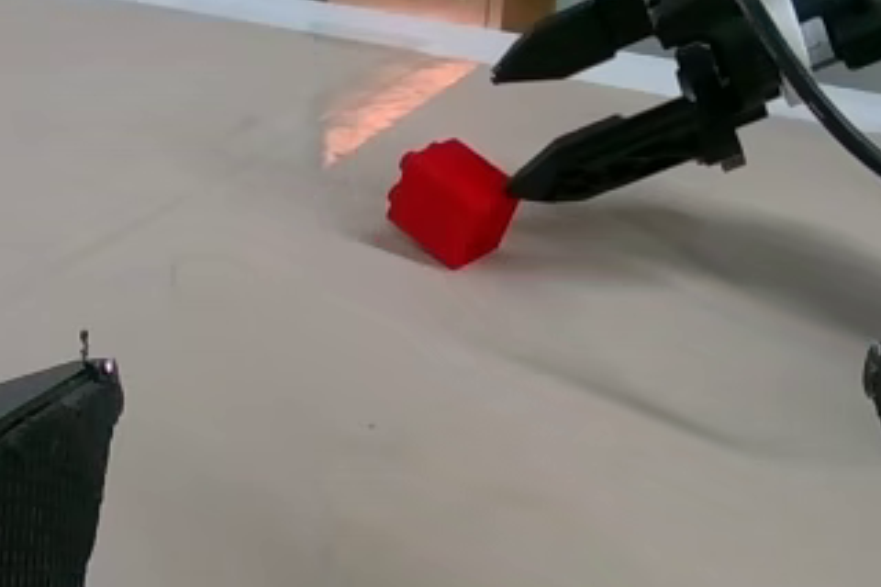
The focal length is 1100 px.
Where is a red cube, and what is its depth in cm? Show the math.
Pixel: (455, 202)
Opposite edges: (401, 166), (501, 239)
Size in pixels = √((501 - 401)² + (239 - 166)²) = 124 px
Physical size ≈ 4.8 cm
Distance from the camera = focal length × physical size / size in pixels = 1100 × 4.8 / 124 = 42.6 cm
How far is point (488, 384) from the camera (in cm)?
34.5
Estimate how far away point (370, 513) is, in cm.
28.6
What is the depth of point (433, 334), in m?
0.372
